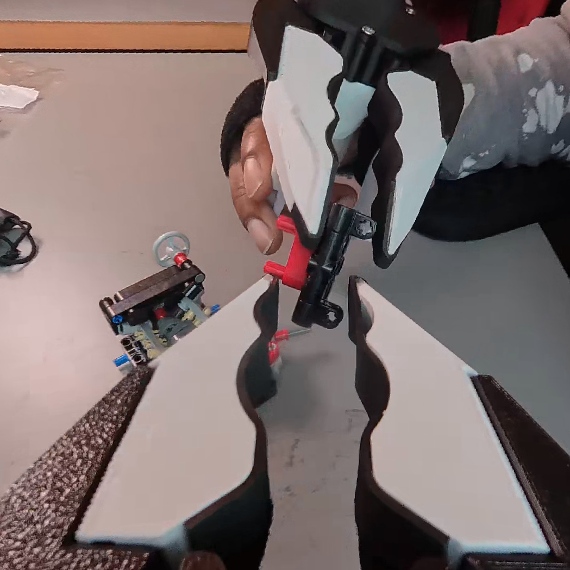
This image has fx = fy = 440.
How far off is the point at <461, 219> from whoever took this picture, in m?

0.322 m

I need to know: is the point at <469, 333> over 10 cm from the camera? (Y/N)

Y

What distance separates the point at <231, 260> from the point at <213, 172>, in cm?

12.2 cm

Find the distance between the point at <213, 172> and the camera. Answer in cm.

41.6 cm

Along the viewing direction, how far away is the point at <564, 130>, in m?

0.343 m

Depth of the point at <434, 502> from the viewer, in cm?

6.3 cm

